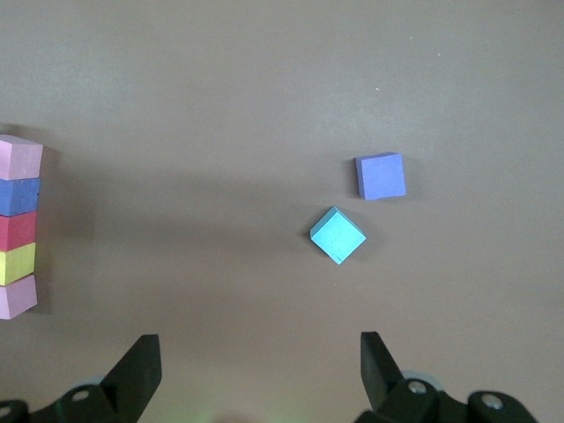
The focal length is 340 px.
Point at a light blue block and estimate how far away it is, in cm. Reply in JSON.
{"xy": [336, 233], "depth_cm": 51.7}
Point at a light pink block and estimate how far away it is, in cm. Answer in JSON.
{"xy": [18, 295], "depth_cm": 59.2}
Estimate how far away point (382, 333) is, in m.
0.598
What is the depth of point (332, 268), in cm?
58.4
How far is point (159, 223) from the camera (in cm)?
59.1
